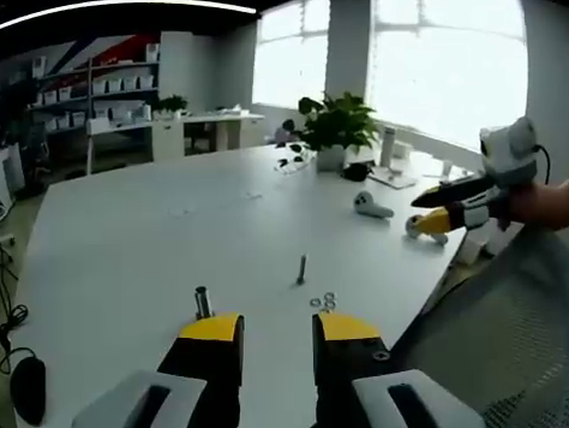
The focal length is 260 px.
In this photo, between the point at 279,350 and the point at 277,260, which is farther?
the point at 277,260

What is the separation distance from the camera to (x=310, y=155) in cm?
130.5

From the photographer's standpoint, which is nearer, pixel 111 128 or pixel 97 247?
pixel 97 247

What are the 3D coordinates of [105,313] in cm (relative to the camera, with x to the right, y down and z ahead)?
(-29.6, 16.9, 32.3)

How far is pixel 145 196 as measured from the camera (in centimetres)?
74.3

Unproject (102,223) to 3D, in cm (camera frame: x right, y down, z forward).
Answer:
(-49.6, 3.0, 56.7)

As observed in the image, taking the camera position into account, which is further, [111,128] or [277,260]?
[111,128]

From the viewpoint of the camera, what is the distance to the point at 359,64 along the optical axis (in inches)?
95.34

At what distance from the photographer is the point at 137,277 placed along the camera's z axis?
41.6cm

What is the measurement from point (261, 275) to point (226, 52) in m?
5.632

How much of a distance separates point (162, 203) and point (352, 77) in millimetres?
2657

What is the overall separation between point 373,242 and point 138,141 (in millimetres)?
5333

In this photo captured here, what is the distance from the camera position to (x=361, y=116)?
102.0 cm

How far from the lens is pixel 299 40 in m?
3.220

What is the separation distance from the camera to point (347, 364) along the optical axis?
70 mm

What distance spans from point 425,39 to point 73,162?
5.810 m

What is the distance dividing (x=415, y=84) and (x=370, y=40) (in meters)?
0.719

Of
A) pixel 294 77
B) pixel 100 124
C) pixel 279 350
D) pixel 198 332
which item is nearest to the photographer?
pixel 198 332

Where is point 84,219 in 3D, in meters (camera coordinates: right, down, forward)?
(-0.575, 0.023, 0.569)

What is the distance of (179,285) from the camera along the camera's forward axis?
1.370 feet

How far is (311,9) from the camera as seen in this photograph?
2876mm

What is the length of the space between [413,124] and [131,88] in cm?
499.6

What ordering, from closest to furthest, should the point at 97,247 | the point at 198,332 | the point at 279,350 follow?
the point at 198,332 → the point at 279,350 → the point at 97,247
